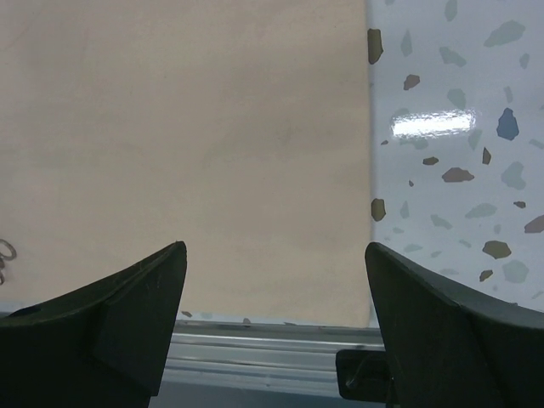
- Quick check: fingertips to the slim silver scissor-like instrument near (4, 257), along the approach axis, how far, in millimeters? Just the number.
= 121
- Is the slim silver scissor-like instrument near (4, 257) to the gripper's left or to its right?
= left
